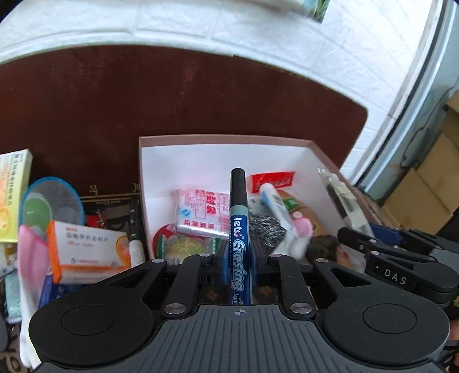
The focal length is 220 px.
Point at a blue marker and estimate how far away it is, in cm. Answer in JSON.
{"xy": [239, 283], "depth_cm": 12.0}
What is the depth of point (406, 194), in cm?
89.3
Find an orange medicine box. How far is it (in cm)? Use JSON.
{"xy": [83, 254], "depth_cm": 17.7}
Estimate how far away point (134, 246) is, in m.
0.237
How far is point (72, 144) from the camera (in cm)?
21.3
